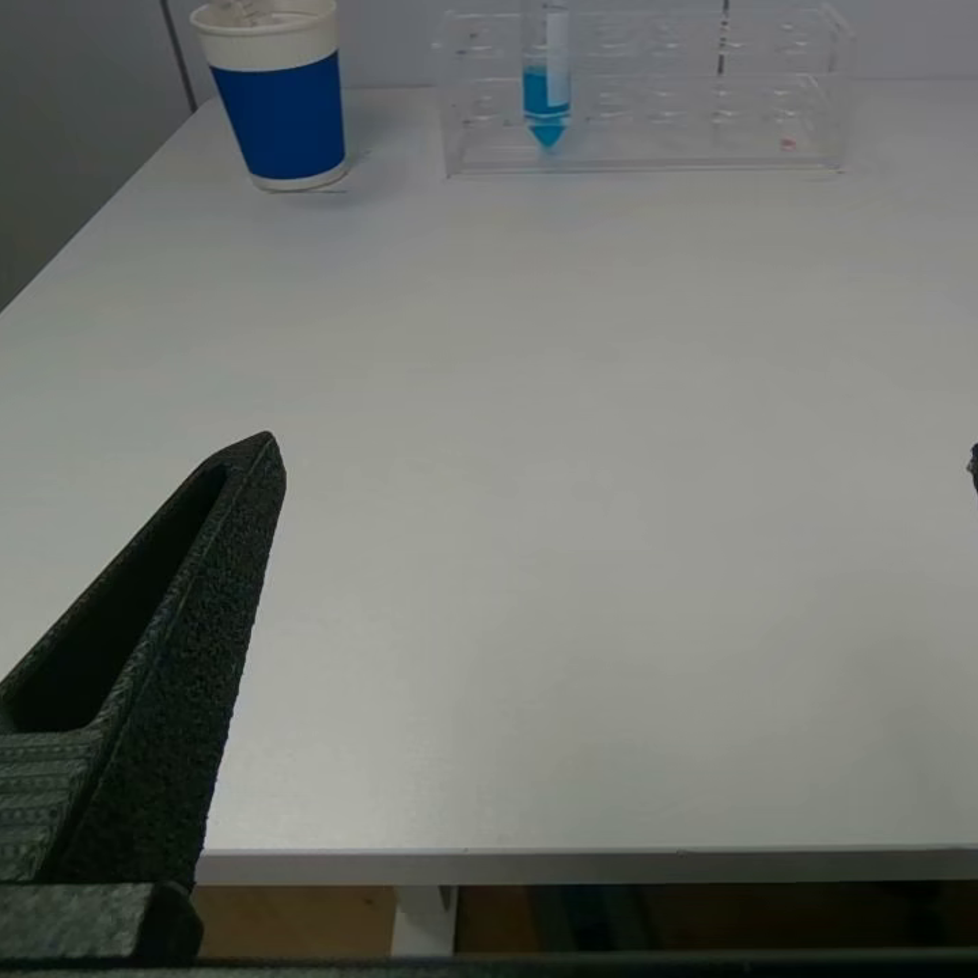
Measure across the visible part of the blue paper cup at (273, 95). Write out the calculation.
Physical size ≈ 6.5 cm
Opposite edges: (222, 99), (340, 90)
Size in the image = √((340 - 222)² + (99 - 90)²) = 118 px
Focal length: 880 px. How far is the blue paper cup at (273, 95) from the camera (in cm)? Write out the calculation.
Depth = focal length · physical size / size in the image = 880 · 6.5 / 118 = 48.5 cm
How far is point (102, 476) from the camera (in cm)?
33.2
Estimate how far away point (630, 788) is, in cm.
23.2
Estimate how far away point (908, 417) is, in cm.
34.4
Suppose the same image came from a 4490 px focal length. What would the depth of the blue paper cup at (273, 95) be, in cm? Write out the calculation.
Depth = focal length · physical size / size in the image = 4490 · 6.5 / 118 = 247.3 cm
